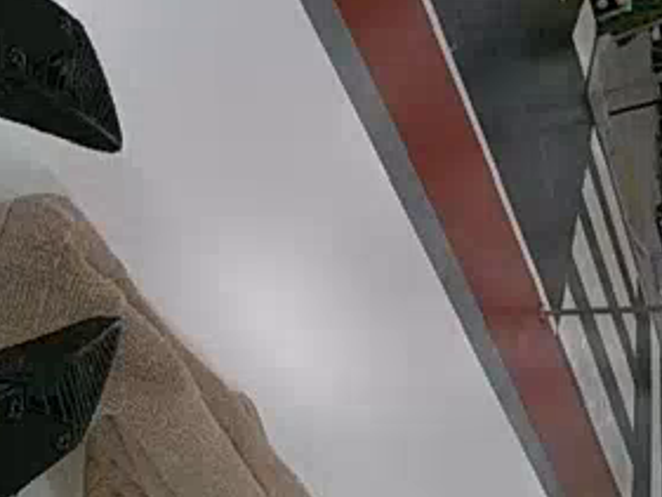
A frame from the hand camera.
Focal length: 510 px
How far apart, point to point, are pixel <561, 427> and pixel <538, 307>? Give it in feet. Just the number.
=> 2.7
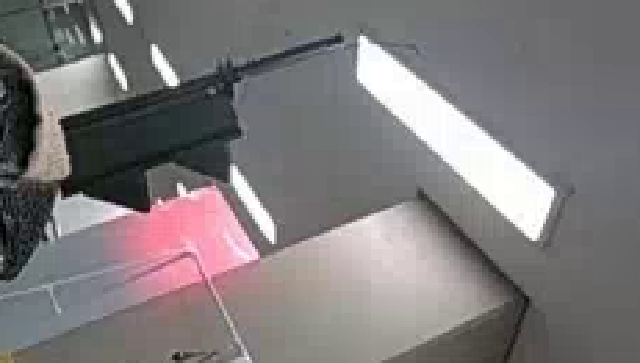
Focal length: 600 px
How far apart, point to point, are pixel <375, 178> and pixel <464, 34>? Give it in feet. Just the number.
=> 4.0
